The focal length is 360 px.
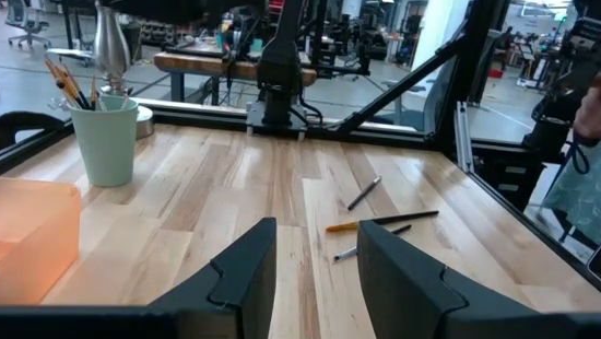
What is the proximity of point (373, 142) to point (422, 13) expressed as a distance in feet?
13.247

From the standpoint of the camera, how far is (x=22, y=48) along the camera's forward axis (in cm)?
443.2

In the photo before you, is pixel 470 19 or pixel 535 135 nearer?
pixel 470 19

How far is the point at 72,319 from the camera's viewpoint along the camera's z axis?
0.110 feet

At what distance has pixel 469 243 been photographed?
0.454 metres

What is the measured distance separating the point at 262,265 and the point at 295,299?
0.882 ft

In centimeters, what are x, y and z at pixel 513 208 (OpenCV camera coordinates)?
(33.1, 6.1, 55.8)

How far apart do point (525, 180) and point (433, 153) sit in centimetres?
24.6

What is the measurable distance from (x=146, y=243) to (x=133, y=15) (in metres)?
0.251

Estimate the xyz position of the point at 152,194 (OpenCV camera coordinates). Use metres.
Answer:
(-0.200, 0.033, 0.470)

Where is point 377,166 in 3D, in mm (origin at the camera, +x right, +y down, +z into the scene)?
(142, -5, 663)

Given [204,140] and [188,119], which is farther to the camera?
[188,119]

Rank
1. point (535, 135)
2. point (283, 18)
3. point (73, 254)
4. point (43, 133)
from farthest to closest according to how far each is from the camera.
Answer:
1. point (535, 135)
2. point (283, 18)
3. point (43, 133)
4. point (73, 254)

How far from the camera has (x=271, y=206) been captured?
0.479 m

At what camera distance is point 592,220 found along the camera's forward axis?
2366mm

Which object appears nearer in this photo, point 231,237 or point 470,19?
point 231,237

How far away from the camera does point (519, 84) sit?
14.280 feet

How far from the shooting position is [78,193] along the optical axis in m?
0.319

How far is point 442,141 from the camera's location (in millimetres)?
793

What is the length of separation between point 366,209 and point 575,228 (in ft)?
8.816

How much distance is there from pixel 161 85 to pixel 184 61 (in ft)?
6.238

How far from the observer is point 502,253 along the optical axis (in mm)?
442

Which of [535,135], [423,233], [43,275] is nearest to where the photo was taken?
[43,275]
